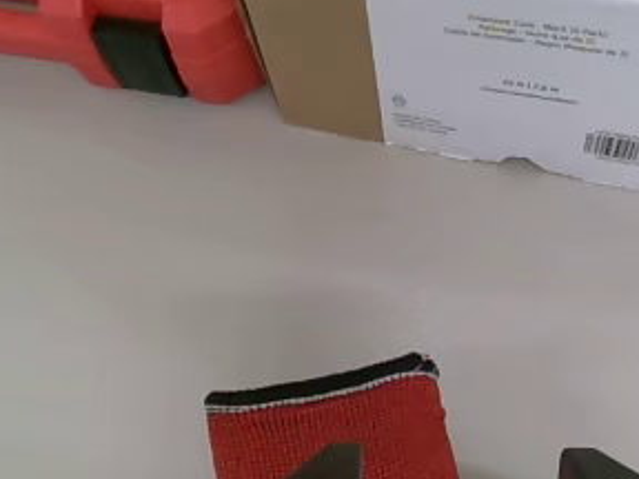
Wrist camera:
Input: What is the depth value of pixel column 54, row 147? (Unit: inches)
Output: 16.8 inches
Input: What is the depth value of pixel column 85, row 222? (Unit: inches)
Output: 16.0 inches
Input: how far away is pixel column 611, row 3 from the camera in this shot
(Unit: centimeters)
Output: 27.7 centimeters
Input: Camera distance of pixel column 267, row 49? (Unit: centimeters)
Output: 35.6 centimeters
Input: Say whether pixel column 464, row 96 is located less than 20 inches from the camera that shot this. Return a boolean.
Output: true
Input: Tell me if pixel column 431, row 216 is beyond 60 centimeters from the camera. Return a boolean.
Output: false
